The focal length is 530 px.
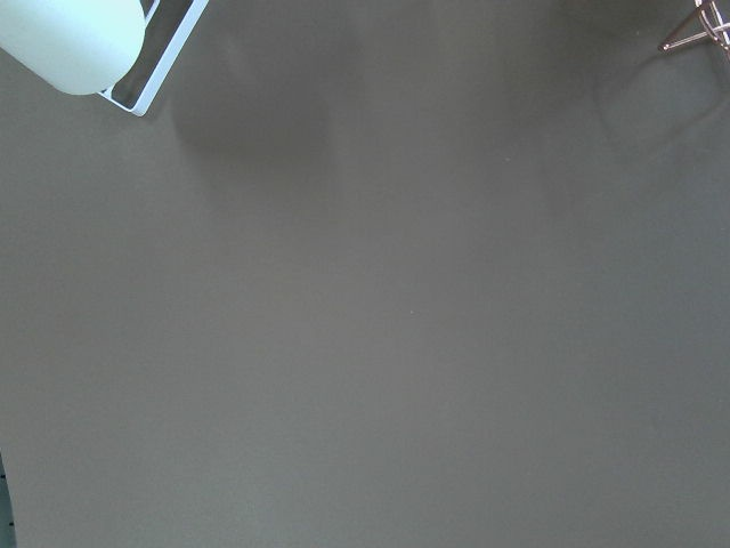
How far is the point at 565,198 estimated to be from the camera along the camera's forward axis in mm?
366

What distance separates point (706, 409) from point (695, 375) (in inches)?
0.97

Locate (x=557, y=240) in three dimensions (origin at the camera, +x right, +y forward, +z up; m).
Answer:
(0.132, 0.367, 0.025)

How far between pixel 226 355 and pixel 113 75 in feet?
0.665

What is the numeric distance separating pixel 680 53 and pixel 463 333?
23.8 cm

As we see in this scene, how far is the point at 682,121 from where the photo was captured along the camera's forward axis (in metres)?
0.355

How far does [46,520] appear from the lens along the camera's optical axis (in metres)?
0.420

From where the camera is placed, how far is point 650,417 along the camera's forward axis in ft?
1.193

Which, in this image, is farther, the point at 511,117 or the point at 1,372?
the point at 1,372

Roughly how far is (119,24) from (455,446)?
1.141 ft

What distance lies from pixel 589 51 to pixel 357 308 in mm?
238

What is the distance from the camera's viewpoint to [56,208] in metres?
0.411

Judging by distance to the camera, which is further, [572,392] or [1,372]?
[1,372]

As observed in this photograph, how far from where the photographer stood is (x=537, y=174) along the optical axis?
14.46 inches

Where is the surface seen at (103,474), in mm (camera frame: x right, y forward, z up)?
(-205, 413, -154)

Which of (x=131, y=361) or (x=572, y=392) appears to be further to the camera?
(x=131, y=361)

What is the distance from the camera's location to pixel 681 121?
35.5 cm

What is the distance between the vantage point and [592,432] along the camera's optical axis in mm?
368

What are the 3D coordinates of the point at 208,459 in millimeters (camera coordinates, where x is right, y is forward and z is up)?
(-119, 403, -138)

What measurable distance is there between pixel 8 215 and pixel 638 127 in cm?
47.1

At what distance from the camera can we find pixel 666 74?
35.5 centimetres
